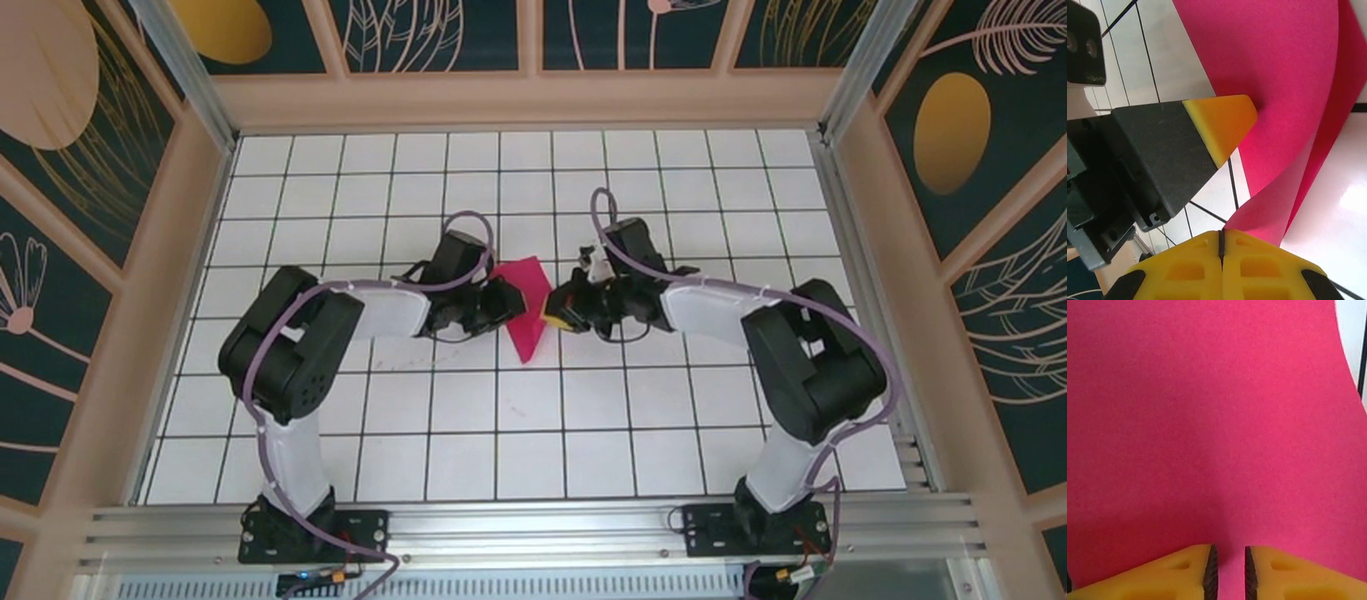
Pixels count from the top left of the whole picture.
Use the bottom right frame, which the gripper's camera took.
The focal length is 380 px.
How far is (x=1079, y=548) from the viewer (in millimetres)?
74

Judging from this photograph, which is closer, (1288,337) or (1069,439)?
(1069,439)

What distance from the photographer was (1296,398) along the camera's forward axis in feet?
0.349

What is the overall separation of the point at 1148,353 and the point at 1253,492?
0.048 meters

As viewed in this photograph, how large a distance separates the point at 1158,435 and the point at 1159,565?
27 millimetres

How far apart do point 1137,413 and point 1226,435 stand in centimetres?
2.5

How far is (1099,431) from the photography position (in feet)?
0.237

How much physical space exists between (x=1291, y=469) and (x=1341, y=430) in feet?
0.086

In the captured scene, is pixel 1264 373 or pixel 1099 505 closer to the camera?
pixel 1099 505

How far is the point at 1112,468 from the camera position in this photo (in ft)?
0.248

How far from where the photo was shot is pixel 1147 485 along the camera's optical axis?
0.267ft

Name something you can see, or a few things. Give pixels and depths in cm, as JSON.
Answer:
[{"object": "sheet", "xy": [1162, 366], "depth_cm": 7.8}]

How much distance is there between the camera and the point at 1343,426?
0.123 m

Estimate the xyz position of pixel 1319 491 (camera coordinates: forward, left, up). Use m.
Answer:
(0.121, -0.033, -0.013)

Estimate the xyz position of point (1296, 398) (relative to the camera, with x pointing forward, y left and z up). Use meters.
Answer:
(0.106, -0.023, 0.015)

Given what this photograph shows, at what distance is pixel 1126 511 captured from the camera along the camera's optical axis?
7.9 cm

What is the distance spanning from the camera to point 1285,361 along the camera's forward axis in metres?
0.101
